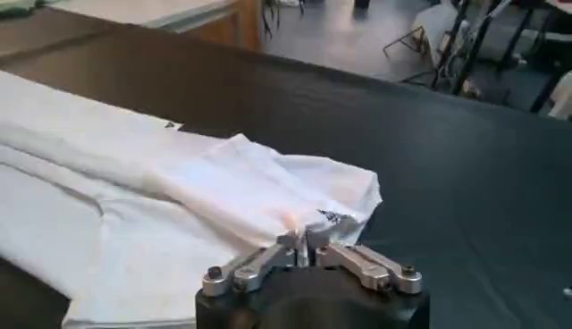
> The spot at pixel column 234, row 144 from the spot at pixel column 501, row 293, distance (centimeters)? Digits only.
28.7
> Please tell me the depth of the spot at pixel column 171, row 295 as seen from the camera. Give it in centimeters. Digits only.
19.9
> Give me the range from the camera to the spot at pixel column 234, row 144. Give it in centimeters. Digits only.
32.8
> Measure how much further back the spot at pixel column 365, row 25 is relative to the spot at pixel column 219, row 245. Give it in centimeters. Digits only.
374.1
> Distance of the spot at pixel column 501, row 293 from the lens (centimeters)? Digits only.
24.2
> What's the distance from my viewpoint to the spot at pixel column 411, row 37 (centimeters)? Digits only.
352.6
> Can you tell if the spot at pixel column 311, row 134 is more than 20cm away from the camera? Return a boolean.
true
